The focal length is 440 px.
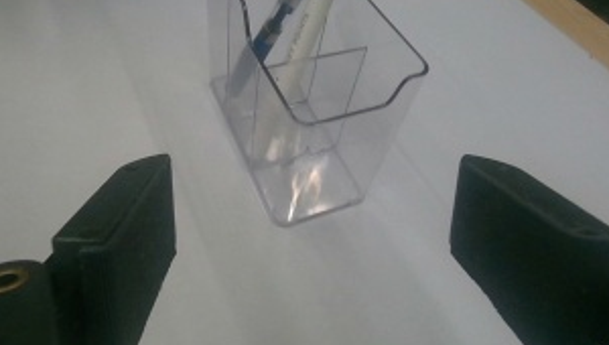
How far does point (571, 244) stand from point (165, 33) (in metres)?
0.32

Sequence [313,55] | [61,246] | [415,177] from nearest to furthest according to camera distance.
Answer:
1. [61,246]
2. [313,55]
3. [415,177]

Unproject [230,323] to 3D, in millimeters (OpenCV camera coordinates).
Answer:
(-36, 73, 213)

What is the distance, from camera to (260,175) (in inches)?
9.68

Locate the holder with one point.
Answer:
[313, 114]

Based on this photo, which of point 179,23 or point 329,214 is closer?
point 329,214

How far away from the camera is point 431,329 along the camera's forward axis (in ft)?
0.75

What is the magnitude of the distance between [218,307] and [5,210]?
128 mm

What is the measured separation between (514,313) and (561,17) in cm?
47.8

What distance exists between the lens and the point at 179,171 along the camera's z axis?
0.26m

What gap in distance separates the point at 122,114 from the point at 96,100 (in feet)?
0.07

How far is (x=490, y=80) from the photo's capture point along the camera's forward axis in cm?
35.5

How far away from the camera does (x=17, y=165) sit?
0.24 m

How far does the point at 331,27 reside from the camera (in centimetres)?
23.8

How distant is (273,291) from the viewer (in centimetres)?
22.6

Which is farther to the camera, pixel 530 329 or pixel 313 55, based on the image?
pixel 313 55

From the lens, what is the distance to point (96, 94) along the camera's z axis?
0.924 ft

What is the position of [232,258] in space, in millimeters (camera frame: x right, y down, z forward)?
(-38, 45, 232)
